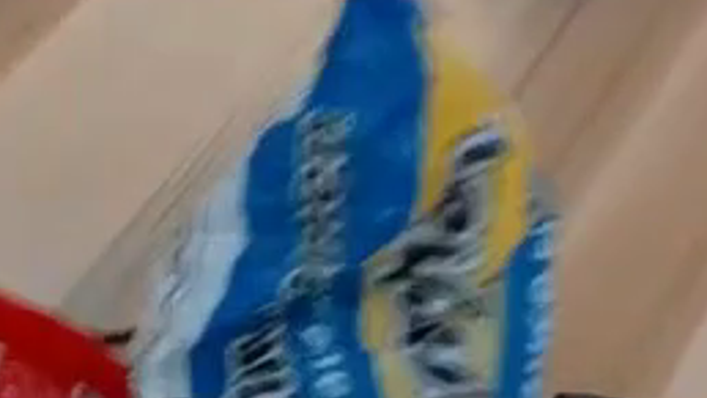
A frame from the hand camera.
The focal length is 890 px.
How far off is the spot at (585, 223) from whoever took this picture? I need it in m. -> ~0.239 m
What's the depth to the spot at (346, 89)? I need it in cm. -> ~12.7 cm
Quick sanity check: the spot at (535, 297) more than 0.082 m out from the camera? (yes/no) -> Yes
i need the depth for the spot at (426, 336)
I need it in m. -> ~0.127 m
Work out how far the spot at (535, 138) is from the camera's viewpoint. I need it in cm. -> ~24.2 cm
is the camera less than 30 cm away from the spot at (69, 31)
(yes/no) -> Yes
